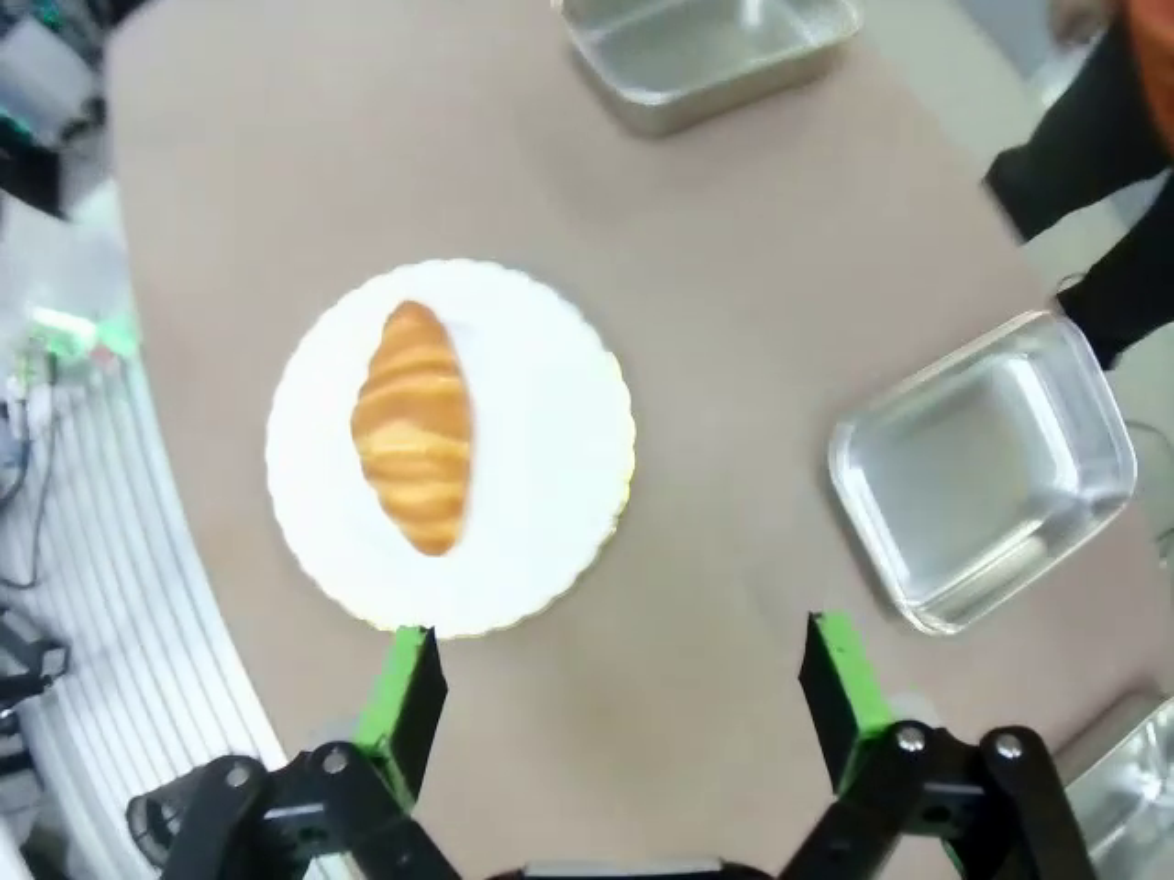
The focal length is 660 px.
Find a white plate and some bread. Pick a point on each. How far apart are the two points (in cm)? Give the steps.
White plate: at (547, 393), depth ≈ 38.0 cm
Bread: at (409, 420), depth ≈ 34.4 cm
Difference in the image plane ≈ 7.4 cm
Depth difference = 38.0 - 34.4 = 3.6 cm
Distance = √(difference in the image plane² + depth difference²) = √(7.4² + 3.6²) = 8.2 cm
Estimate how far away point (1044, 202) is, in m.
0.869
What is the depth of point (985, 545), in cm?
35.3
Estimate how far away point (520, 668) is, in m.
0.370
